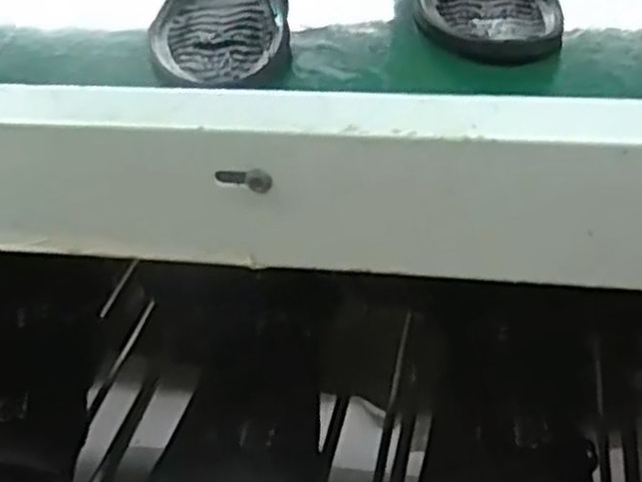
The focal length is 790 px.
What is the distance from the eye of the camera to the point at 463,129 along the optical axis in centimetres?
35.4

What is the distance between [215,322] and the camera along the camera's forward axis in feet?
2.389

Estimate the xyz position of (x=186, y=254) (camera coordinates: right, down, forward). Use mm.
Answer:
(-71, 9, 428)

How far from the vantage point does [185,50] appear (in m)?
0.459

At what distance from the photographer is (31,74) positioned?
1.532ft

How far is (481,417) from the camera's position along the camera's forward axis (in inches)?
24.30

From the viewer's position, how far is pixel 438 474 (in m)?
0.623

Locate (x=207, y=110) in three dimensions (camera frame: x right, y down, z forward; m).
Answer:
(-0.053, -0.061, 0.386)

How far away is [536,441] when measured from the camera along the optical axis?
1.996ft

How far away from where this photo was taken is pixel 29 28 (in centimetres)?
54.3

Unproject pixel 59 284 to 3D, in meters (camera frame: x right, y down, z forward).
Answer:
(-0.265, 0.048, 0.820)

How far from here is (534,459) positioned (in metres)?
0.605
